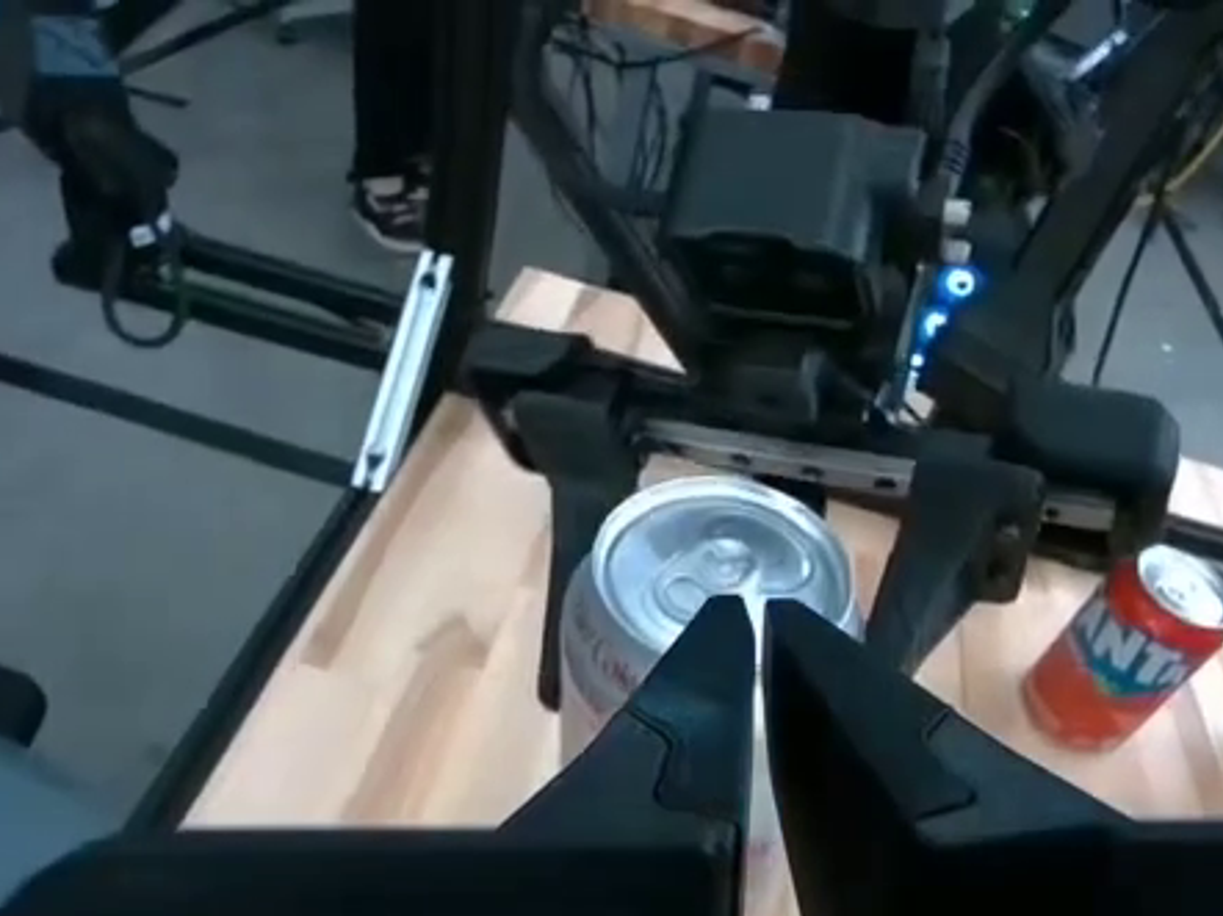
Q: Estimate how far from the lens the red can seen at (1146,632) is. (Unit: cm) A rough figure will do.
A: 46 cm.
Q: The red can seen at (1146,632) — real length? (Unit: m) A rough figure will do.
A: 0.13 m.
